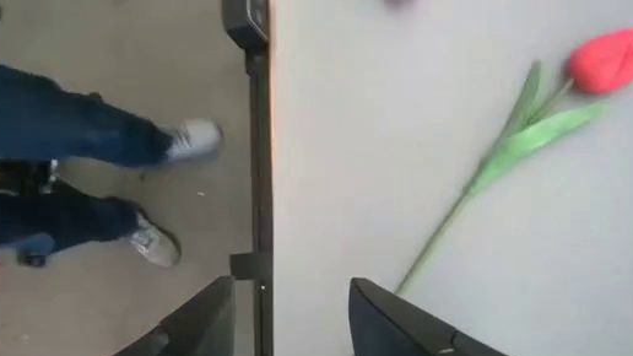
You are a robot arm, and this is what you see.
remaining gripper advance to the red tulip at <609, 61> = 18 centimeters
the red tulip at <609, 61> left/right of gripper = right
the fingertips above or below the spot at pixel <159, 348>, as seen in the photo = above
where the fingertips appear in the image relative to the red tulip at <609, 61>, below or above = below
